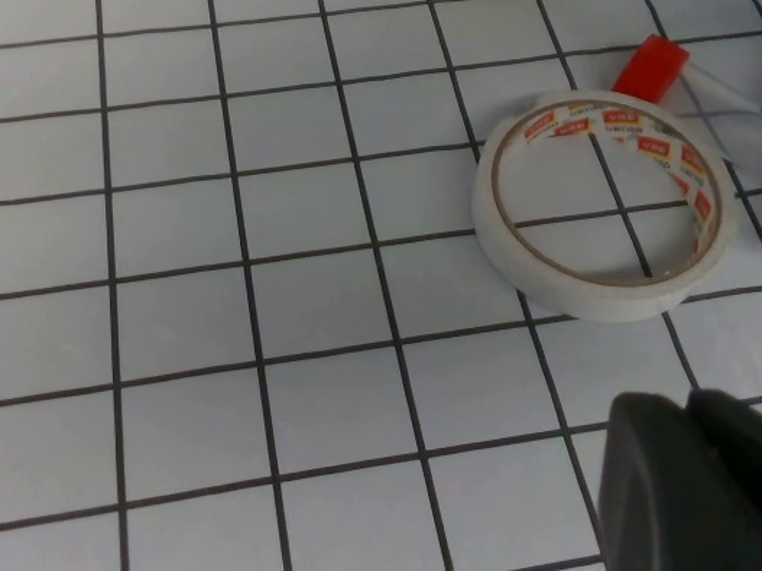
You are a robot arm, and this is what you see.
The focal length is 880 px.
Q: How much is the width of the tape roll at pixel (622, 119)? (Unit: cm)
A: 9.5
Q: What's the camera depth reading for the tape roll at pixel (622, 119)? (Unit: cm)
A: 36.4
